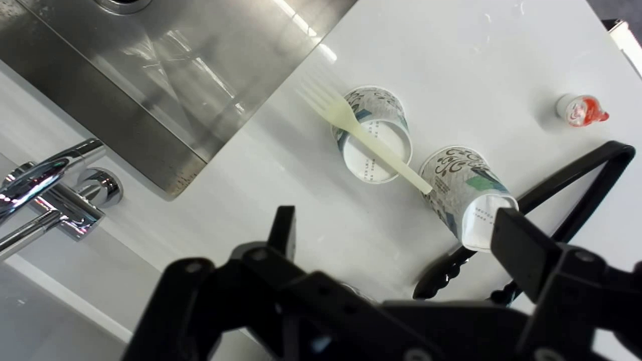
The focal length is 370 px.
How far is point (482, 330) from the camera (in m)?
0.087
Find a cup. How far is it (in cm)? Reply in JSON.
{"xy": [383, 108], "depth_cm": 34.2}
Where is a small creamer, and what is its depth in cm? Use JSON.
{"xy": [579, 111], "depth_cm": 38.4}
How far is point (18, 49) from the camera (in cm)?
44.7
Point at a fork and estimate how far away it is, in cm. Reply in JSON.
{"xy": [378, 148], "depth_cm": 32.0}
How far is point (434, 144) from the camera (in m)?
0.433
